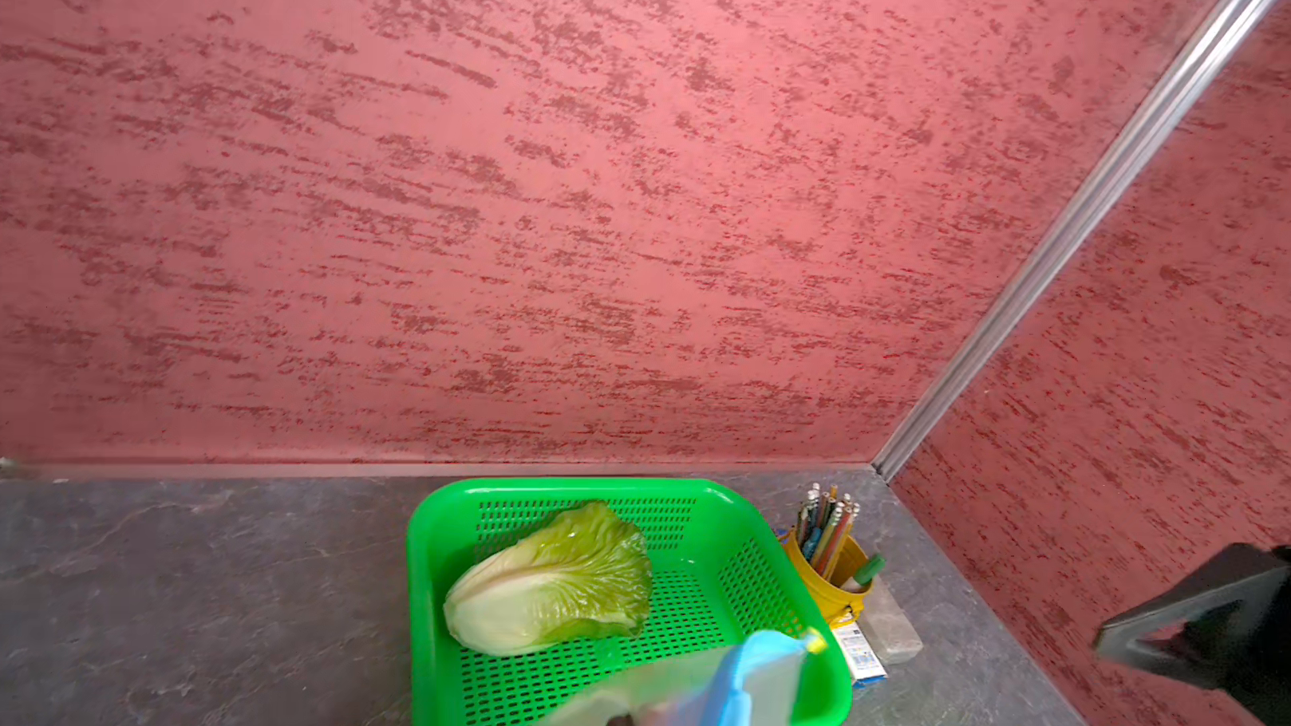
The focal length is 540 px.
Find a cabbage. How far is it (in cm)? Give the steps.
Position in the image: (569, 585)
Edges: (448, 595), (648, 562)
Apparent size = √((648 - 448)² + (595 - 562)²) = 203 px
Actual size ≈ 17.5 cm
Distance = focal length × actual size / apparent size = 540 × 17.5 / 203 = 46.6 cm
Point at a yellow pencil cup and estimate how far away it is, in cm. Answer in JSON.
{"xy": [840, 605], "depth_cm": 55.2}
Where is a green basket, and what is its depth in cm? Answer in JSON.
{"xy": [728, 588], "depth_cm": 61.6}
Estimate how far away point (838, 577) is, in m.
0.62
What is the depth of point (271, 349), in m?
0.50
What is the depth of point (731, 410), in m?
0.78
